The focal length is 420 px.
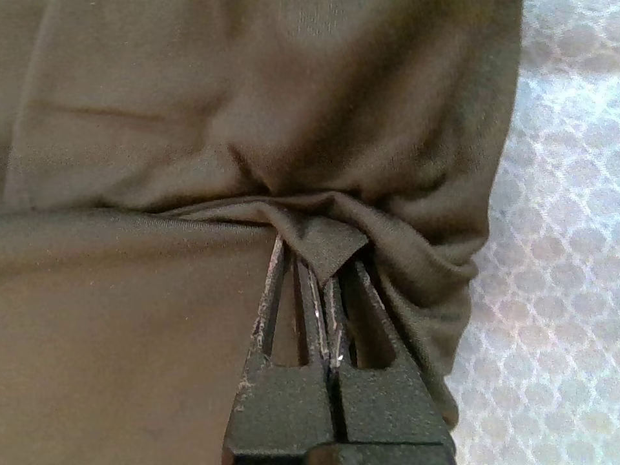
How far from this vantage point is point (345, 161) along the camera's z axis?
13.0 centimetres

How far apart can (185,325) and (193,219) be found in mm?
41

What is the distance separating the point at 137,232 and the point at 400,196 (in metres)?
0.09

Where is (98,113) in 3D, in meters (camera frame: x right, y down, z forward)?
(-0.080, -0.045, 0.150)

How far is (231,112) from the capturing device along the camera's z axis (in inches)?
5.53

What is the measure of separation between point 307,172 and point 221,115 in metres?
0.04

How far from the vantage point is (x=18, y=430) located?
0.532ft

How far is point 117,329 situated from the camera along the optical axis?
155 millimetres

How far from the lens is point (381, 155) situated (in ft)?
0.41

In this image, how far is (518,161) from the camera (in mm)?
148

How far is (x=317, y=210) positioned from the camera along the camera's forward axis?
12.8 cm

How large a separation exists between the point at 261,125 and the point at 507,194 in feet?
0.29

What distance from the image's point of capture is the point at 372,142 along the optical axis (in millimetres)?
126

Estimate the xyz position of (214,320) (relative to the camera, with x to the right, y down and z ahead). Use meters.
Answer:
(-0.036, 0.033, 0.152)

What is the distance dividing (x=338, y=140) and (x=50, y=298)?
12.5 cm

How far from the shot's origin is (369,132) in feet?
0.41

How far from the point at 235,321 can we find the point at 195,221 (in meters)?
0.04

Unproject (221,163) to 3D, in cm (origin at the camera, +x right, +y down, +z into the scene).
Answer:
(-3.1, -2.4, 14.3)
